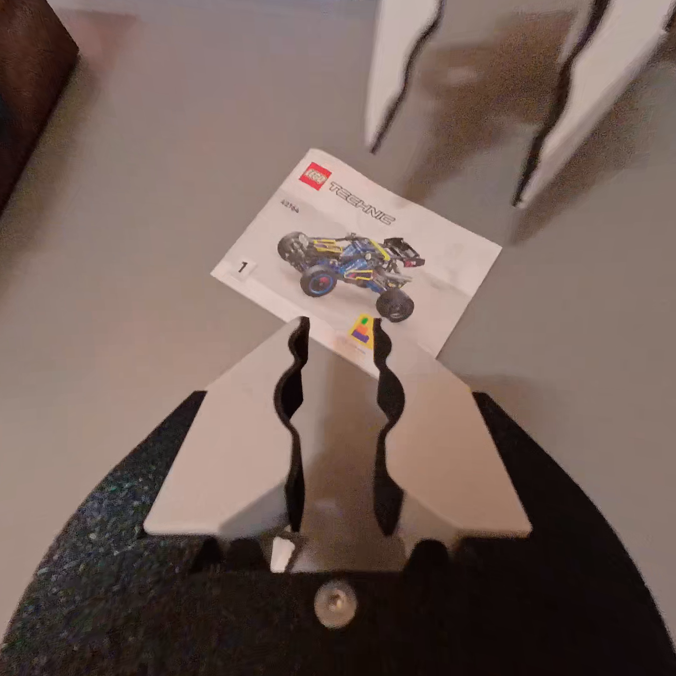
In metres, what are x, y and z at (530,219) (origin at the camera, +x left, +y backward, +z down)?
(-0.114, -0.213, -0.069)

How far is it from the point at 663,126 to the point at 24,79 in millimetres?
403

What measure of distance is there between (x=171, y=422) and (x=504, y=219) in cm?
21.0

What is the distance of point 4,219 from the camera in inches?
9.23

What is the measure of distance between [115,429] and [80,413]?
0.072 feet

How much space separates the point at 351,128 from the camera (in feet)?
0.794

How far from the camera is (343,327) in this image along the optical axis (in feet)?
0.649

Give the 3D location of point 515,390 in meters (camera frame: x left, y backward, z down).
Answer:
(-0.092, -0.182, 0.028)

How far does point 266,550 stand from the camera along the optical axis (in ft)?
0.525

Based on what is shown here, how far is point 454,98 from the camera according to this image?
0.245m

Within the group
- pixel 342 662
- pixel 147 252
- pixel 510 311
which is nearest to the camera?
pixel 342 662

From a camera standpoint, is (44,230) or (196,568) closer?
(196,568)

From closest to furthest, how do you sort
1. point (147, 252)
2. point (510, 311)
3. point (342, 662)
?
point (342, 662) → point (510, 311) → point (147, 252)

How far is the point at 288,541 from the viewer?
0.538 feet

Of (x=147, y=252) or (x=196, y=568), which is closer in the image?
(x=196, y=568)

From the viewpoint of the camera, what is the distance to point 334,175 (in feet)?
0.757

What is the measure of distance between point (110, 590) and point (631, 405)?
221 millimetres

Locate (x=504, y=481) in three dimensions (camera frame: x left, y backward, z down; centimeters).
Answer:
(-3.4, -7.0, 2.9)

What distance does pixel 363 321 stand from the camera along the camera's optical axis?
0.198 meters

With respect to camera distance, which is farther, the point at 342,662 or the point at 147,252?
the point at 147,252

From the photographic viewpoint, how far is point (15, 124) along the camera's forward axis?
0.776ft

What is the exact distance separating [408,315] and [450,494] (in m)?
0.138

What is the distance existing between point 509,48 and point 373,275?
0.642ft
